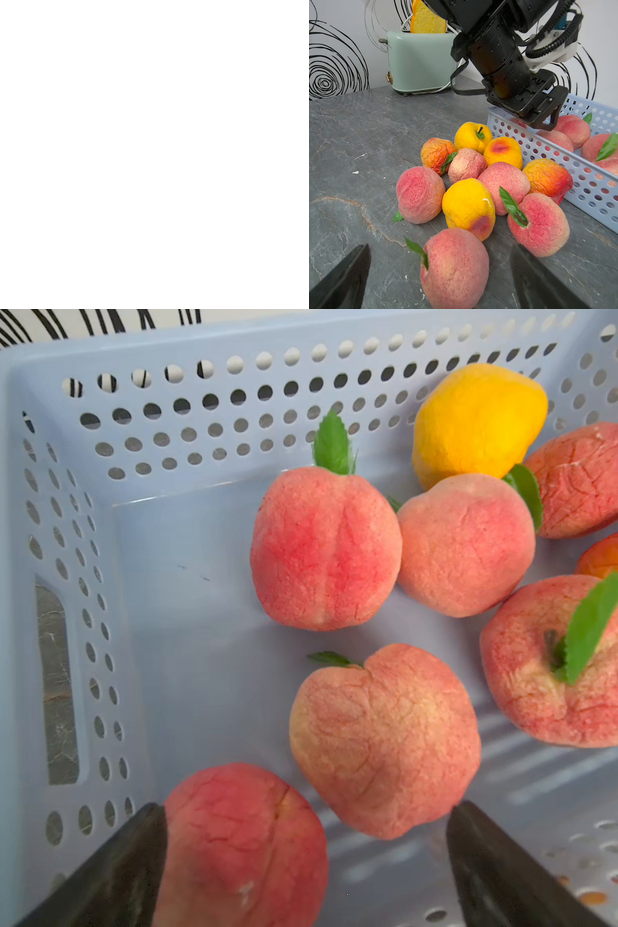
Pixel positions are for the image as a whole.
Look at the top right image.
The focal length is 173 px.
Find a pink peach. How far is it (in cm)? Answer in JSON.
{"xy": [455, 267], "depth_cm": 15.3}
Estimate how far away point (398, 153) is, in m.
0.367
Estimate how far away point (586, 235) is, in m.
0.251
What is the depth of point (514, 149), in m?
0.290
